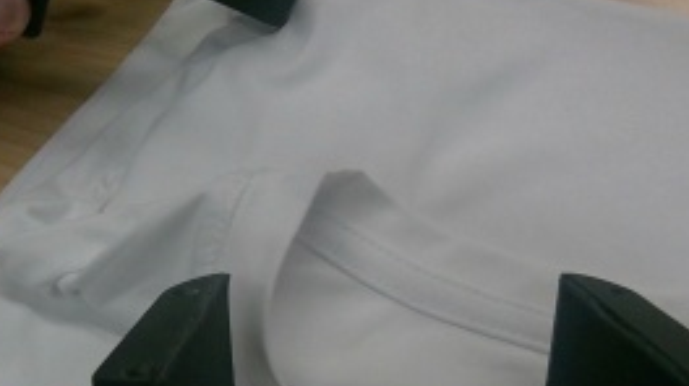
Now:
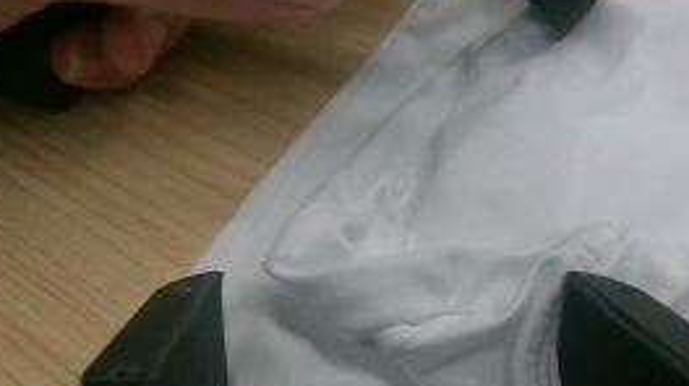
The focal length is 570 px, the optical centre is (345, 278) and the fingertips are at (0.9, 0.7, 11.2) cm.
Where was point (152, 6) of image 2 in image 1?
out of view
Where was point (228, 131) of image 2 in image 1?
out of view
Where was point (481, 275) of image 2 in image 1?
[148, 226]
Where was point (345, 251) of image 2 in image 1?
[28, 223]
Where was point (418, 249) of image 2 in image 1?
[112, 215]
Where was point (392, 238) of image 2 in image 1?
[94, 210]
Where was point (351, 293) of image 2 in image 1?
[27, 253]
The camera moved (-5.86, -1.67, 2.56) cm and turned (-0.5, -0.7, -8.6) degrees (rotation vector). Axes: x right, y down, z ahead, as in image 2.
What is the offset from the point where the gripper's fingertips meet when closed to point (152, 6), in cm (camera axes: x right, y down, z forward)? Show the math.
Same point in image 1: out of view, so can't triangulate
Estimated depth ~ 10.8 cm
Right of the camera = (x - centre x) * depth / focal length = (152 - 345) * 10.8 / 570 = -3.7 cm
Down from the camera = (y - centre y) * depth / focal length = (6 - 278) * 10.8 / 570 = -5.2 cm
From the fingertips = (right, down, depth) - fingertips = (-3.7, -5.2, 10.8) - (0.9, 0.7, 11.2) = (-4.6, -5.9, -0.4) cm
Between the fingers? no
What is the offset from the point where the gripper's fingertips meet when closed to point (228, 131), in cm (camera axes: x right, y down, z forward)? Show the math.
Same point in image 1: out of view, so can't triangulate
Estimated depth ~ 13.8 cm
Right of the camera = (x - centre x) * depth / focal length = (228 - 345) * 13.8 / 570 = -2.8 cm
Down from the camera = (y - centre y) * depth / focal length = (131 - 278) * 13.8 / 570 = -3.6 cm
From the fingertips = (right, down, depth) - fingertips = (-2.8, -3.6, 13.8) - (0.9, 0.7, 11.2) = (-3.7, -4.3, 2.6) cm
Between the fingers? no
